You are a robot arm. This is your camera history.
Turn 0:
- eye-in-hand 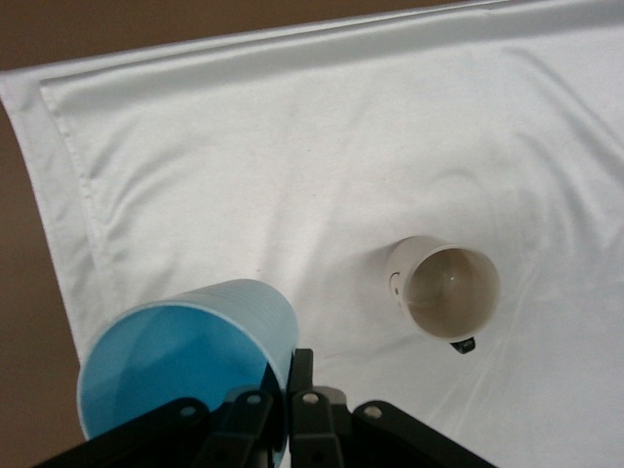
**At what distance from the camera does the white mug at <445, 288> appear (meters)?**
0.434 metres

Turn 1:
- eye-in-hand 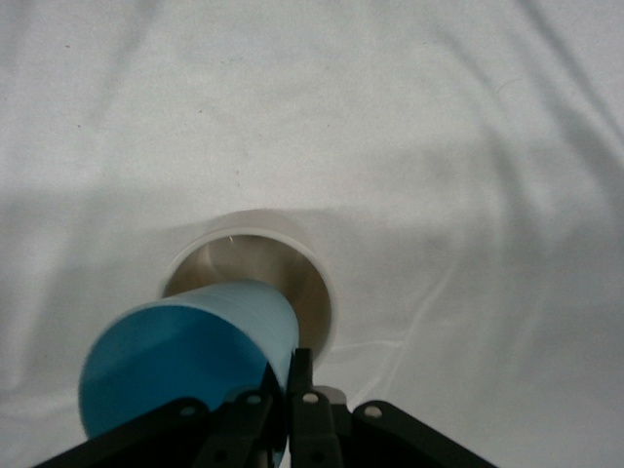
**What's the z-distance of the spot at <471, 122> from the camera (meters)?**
0.266 metres

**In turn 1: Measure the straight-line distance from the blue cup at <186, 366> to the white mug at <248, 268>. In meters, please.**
0.090 metres

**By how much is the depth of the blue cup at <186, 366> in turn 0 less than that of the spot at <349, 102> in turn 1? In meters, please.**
0.062 metres

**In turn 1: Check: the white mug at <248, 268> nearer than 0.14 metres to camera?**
no

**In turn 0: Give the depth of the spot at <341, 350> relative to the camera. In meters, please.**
0.440 metres

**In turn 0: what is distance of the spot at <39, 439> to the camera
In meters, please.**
0.432 metres

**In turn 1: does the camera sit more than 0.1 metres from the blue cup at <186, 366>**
yes

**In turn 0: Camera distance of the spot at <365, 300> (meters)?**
0.433 metres

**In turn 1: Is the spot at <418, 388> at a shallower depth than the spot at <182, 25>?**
no

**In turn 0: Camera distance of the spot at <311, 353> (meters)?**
0.158 metres

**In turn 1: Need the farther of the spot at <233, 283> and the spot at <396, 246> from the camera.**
the spot at <396, 246>

